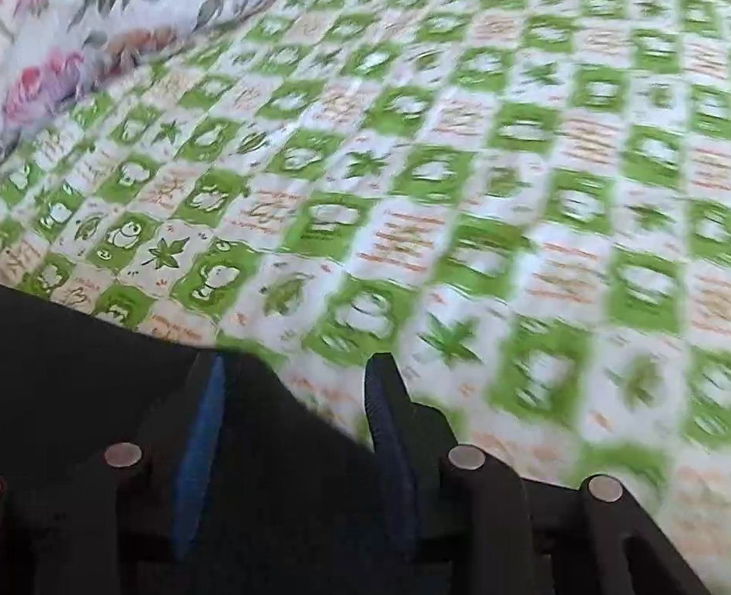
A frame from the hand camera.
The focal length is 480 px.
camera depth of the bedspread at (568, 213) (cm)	21.9
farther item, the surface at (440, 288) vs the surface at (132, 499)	surface at (440, 288)
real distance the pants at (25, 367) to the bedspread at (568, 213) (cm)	26.8
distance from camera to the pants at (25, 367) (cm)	17.5
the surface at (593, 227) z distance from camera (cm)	21.4
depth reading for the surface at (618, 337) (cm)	17.9
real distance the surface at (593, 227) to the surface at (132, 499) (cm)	22.0
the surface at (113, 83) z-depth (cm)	37.0
